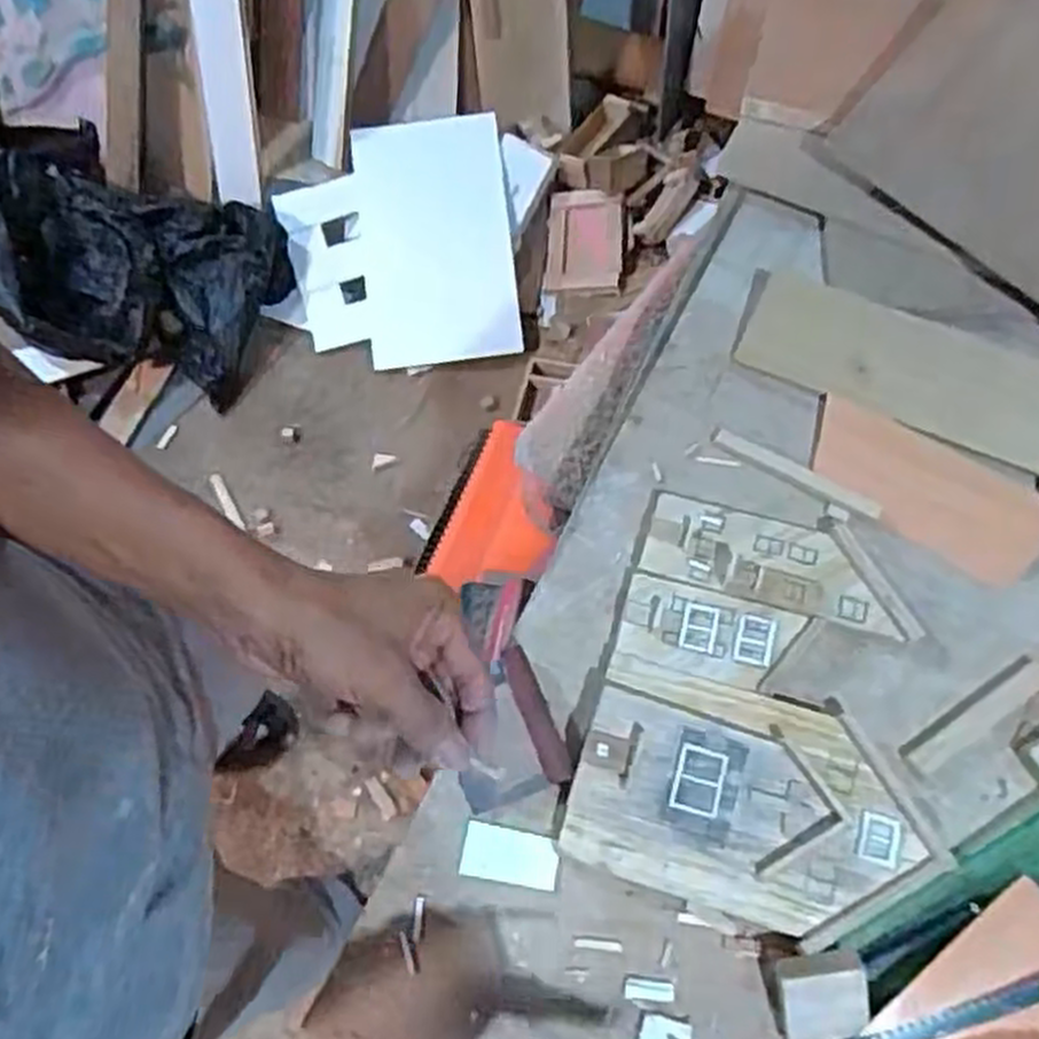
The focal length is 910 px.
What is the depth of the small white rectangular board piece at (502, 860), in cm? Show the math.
Edge pixels: (461, 847), (558, 865)
Actual size ≈ 6.6 cm
Size in pixels = √((558 - 461)² + (865 - 847)²) = 99 px
Distance from the camera = focal length · actual size / size in pixels = 910 · 6.6 / 99 = 60.7 cm
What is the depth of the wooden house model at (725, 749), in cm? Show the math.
Edge pixels: (838, 528), (730, 919)
Actual size ≈ 28.0 cm
Size in pixels = √((838 - 730)² + (919 - 528)²) = 406 px
Distance from the camera = focal length · actual size / size in pixels = 910 · 28.0 / 406 = 62.8 cm
